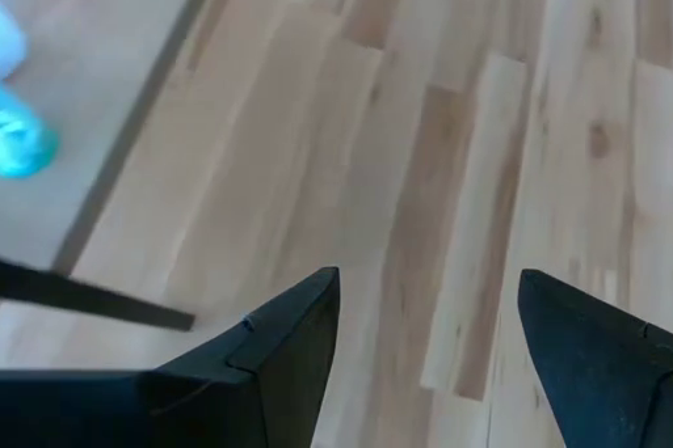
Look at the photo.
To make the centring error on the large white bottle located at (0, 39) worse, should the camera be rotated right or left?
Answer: right
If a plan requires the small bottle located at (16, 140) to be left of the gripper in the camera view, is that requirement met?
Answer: yes
